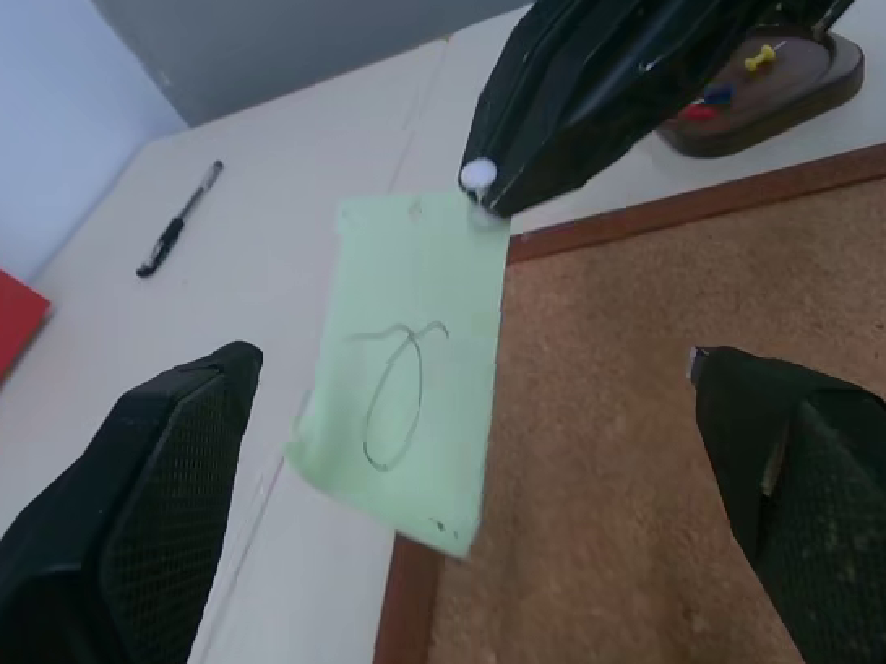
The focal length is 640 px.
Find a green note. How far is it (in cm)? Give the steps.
Pixel: (406, 369)
Opposite edges: (379, 519), (416, 195)
Size in the image = sqrt((416 - 379)^2 + (519 - 195)^2) = 326 px
Physical size: about 6.9 cm
Depth = focal length * physical size / size in the image = 640 * 6.9 / 326 = 13.5 cm
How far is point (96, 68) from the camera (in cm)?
70.6
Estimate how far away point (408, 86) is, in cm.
52.0
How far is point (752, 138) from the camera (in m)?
0.292
